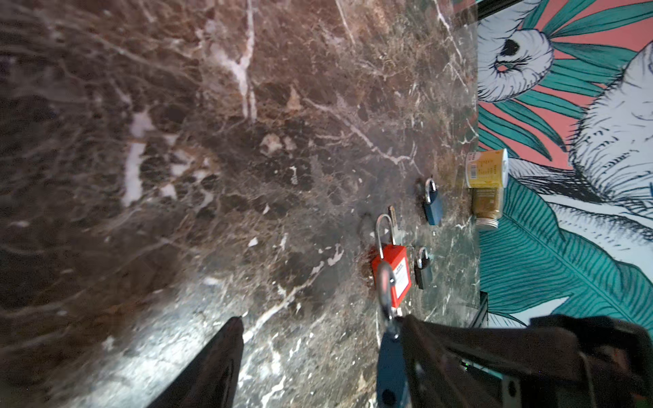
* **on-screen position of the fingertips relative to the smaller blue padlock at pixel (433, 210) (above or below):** below
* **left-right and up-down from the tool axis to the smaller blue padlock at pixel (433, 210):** 16 centimeters to the right / 7 centimeters down
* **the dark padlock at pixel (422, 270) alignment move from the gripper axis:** 14 centimeters to the right / 13 centimeters down
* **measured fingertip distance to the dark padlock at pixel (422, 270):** 25 centimeters
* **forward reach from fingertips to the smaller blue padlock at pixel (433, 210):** 21 centimeters
